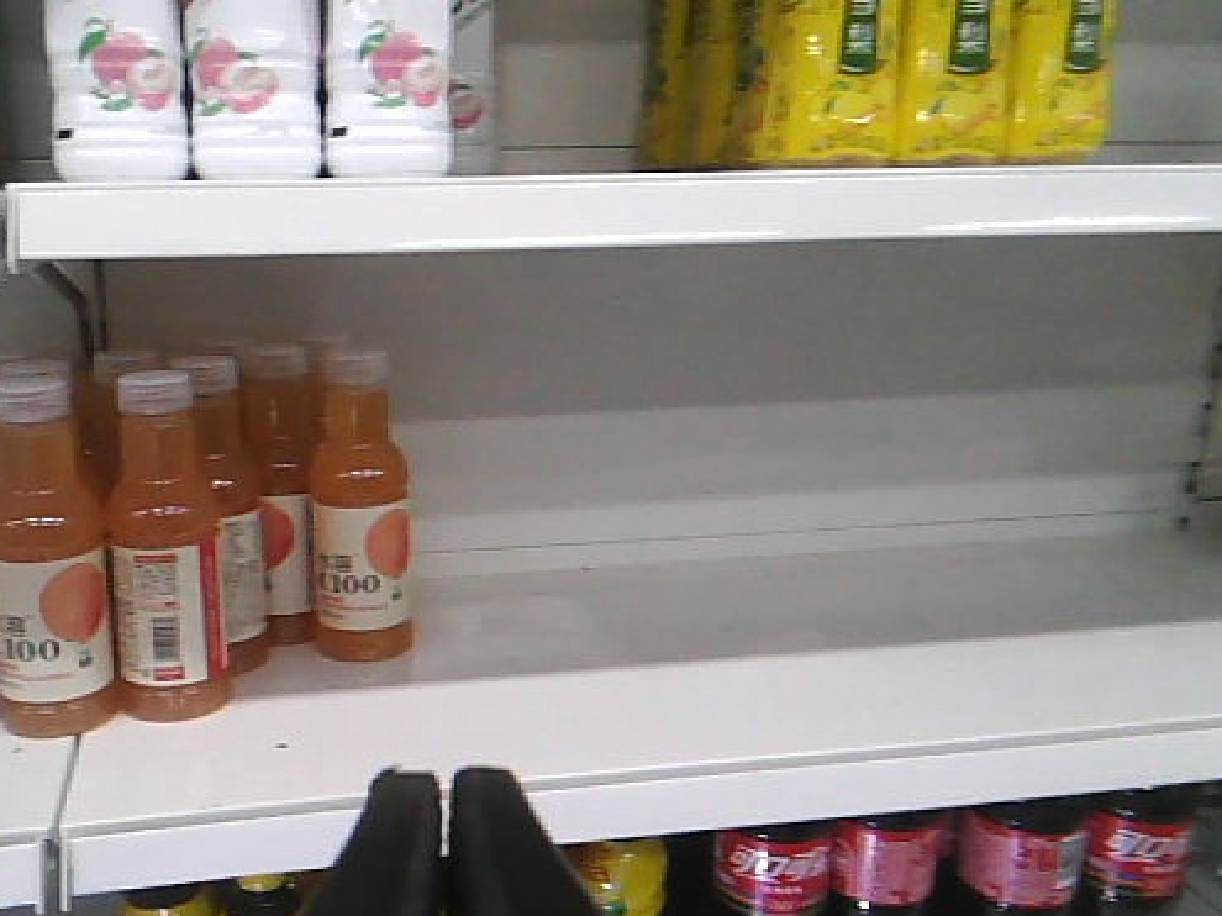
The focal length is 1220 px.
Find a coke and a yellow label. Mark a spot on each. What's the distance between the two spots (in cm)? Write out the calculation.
Coke: pixel (1141, 828), depth ≈ 83.9 cm
Yellow label: pixel (1065, 38), depth ≈ 63.6 cm
Offset in the image plane ≈ 48.0 cm
Depth offset = 83.9 - 63.6 = 20.3 cm
Straight-line distance = √(offset in the image plane² + depth offset²) = √(48.0² + 20.3²) = 52.1 cm
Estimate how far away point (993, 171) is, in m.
0.563
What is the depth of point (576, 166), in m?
0.859
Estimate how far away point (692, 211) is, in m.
0.537
